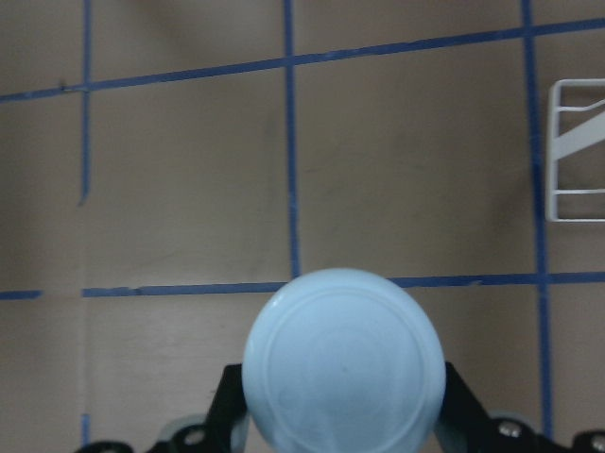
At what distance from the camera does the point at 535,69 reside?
424 mm

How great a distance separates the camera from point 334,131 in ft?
1.505

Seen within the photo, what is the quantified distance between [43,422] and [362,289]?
526 millimetres

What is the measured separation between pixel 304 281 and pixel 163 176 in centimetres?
38.5

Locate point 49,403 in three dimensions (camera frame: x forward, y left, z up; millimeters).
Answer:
(507, 295, -205)

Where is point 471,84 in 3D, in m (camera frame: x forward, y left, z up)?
(0.435, -0.165, 0.141)

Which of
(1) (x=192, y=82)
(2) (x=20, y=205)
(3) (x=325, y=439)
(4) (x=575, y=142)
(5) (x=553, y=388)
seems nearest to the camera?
(3) (x=325, y=439)

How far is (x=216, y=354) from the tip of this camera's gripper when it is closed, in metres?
0.340

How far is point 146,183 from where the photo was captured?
496 millimetres

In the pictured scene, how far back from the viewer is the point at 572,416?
40.8 centimetres

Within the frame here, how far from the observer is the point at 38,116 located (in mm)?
526

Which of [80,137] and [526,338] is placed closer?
[526,338]

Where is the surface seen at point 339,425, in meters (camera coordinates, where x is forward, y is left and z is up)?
(0.139, -0.011, -0.063)

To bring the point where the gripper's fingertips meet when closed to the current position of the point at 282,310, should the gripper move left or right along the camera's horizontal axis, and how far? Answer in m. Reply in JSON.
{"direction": "left", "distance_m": 0.019}

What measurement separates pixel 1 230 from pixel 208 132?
28.6cm

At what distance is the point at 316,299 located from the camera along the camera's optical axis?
0.480 feet

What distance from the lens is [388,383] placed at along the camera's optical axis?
0.458ft

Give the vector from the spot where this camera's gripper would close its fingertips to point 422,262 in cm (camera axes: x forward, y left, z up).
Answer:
(27.8, -10.5, 2.1)

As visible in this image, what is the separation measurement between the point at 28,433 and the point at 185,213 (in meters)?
0.321

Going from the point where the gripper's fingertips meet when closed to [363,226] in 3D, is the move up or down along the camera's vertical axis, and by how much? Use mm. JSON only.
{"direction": "up", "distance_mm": 57}

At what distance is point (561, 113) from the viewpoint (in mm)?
415

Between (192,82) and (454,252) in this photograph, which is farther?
(192,82)

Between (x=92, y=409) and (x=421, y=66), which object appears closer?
(x=421, y=66)

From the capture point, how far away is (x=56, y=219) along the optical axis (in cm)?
51.5

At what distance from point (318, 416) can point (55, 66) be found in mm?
551

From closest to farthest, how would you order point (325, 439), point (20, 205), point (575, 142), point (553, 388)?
1. point (325, 439)
2. point (575, 142)
3. point (553, 388)
4. point (20, 205)
